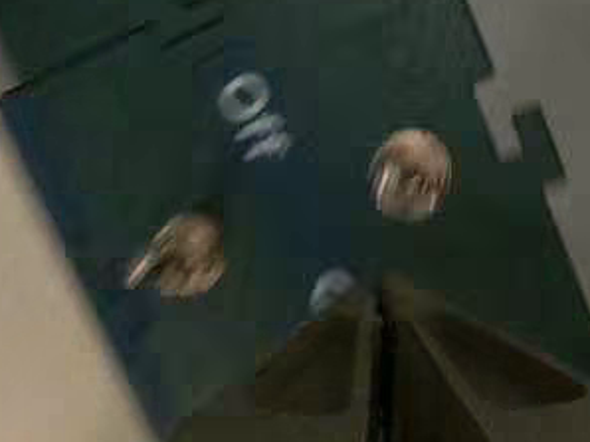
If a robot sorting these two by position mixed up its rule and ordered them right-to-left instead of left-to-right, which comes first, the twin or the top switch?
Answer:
The top switch.
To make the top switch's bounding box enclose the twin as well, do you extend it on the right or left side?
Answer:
Left.
